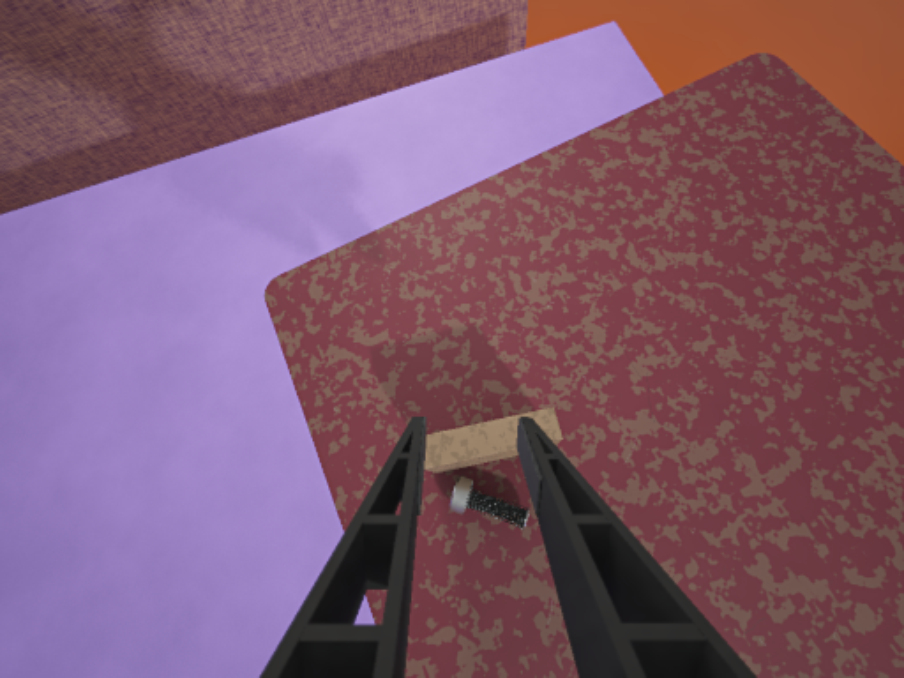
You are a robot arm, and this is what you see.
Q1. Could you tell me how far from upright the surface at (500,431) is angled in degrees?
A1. 90

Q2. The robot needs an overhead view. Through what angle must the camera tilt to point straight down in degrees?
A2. 21

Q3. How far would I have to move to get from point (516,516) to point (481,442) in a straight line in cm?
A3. 5.1

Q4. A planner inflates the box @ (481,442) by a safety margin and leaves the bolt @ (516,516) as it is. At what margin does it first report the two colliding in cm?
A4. 0.5

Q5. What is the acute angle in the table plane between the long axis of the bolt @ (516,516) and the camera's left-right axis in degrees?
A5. 19

